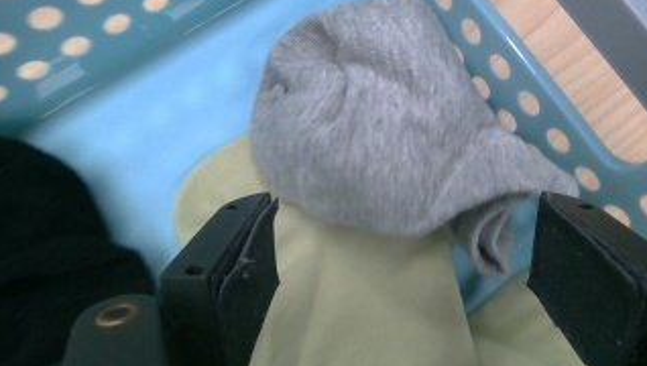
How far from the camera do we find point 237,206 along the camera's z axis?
0.315ft

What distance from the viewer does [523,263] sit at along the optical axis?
0.524 feet

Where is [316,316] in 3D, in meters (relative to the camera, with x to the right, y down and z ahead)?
(-0.002, 0.046, 0.151)

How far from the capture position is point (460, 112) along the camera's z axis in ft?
0.419

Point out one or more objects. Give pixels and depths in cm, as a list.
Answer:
- basket [31,13]: 13.6 cm
- grey handle bar [633,43]: 9.6 cm
- pale yellow-green sock [369,326]: 14.8 cm
- bunched grey sock [379,135]: 12.7 cm

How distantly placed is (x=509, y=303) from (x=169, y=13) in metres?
0.160

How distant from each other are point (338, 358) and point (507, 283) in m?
0.067

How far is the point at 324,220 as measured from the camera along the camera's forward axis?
0.158m

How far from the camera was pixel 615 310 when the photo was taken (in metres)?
0.068

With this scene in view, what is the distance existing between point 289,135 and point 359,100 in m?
0.023

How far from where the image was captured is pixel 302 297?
0.152 m

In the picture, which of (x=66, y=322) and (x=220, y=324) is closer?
(x=220, y=324)

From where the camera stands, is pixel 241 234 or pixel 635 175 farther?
pixel 635 175

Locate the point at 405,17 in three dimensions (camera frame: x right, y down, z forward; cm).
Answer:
(2.6, -5.2, 13.8)

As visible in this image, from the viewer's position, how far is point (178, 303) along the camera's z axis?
6.9 cm

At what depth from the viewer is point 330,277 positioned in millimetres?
153

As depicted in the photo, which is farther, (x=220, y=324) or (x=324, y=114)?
(x=324, y=114)

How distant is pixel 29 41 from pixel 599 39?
162mm
